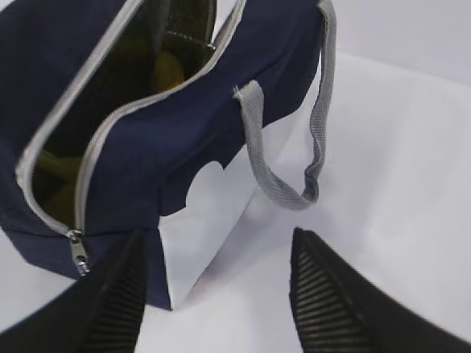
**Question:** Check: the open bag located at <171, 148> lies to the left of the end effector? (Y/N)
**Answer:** Y

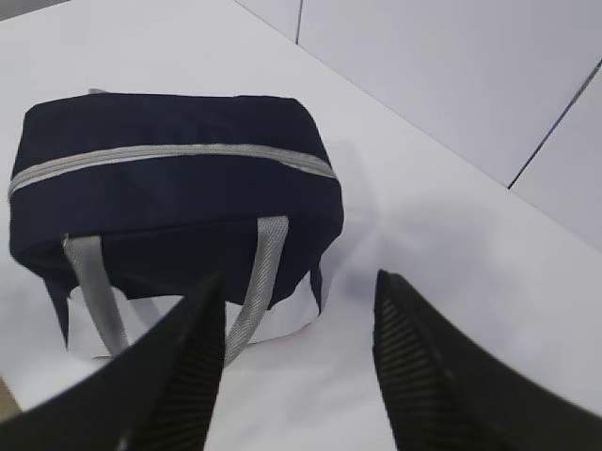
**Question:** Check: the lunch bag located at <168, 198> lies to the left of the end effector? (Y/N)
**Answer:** Y

